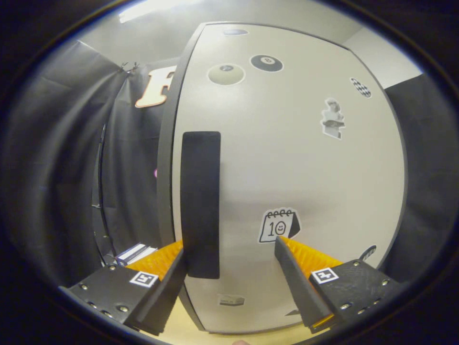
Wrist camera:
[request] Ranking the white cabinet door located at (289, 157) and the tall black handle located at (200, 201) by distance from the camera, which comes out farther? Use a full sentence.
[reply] Ranking the white cabinet door located at (289, 157) and the tall black handle located at (200, 201) by depth, the farther comes out as the white cabinet door.
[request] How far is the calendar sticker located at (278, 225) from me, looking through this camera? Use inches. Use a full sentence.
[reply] From where the picture was taken, the calendar sticker located at (278, 225) is about 5.7 inches away.
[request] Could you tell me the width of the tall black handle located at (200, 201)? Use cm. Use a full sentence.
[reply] In reality, the tall black handle located at (200, 201) is 2.9 centimetres wide.
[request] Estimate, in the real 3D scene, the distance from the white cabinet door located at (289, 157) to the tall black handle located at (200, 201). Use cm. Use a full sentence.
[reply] Between the white cabinet door located at (289, 157) and the tall black handle located at (200, 201), the distance is 9.4 centimetres.
